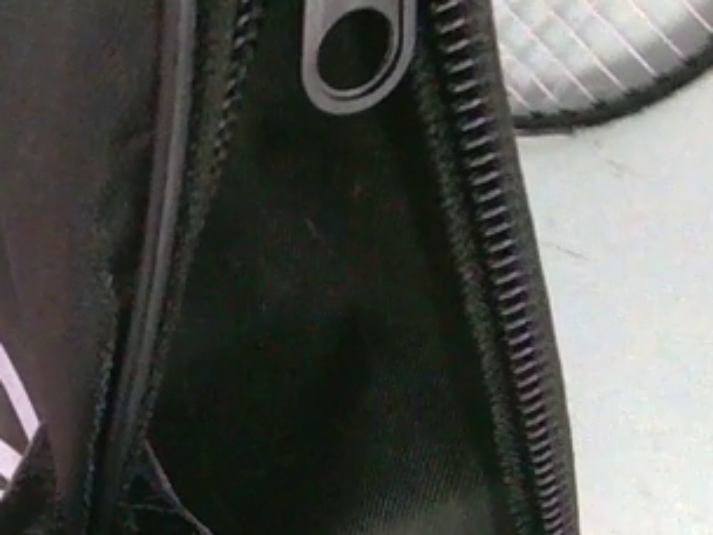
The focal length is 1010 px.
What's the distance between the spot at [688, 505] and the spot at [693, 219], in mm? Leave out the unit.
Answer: 90
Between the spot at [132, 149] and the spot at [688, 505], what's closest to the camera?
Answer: spot at [132, 149]
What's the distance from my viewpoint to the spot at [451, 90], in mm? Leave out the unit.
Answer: 109
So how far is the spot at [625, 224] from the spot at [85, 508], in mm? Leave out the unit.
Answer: 255
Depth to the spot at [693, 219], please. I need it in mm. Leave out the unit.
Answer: 335
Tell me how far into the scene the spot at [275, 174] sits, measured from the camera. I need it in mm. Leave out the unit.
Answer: 108
